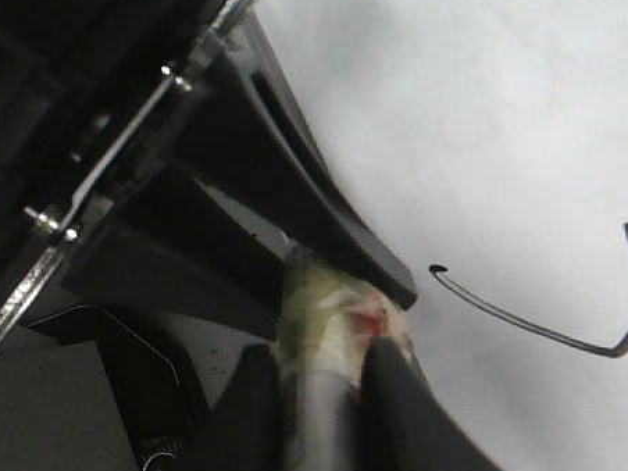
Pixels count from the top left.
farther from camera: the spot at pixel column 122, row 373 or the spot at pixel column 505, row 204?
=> the spot at pixel column 122, row 373
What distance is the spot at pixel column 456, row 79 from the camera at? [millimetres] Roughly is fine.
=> 232 mm
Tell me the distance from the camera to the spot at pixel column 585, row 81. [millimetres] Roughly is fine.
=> 207 mm
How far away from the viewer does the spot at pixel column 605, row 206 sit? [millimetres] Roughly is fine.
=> 208 mm
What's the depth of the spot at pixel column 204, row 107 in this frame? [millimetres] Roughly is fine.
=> 139 mm
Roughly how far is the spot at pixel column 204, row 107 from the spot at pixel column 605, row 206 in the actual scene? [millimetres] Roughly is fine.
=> 132 mm
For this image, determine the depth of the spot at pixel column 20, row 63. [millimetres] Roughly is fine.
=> 129 mm
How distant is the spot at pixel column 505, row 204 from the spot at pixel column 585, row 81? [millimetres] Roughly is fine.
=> 46 mm
